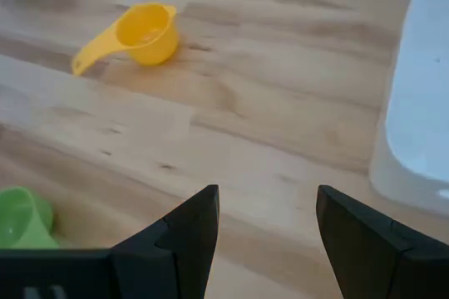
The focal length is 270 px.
Prompt: Working leftmost-first in the camera view, which should be grasped before the other, the yellow cup at [141, 33] or the green cup at [13, 216]?
Response: the green cup

Prompt: Which way should the yellow cup at [141, 33] slide to reach the farther side edge of the photo, right or left?
Response: right

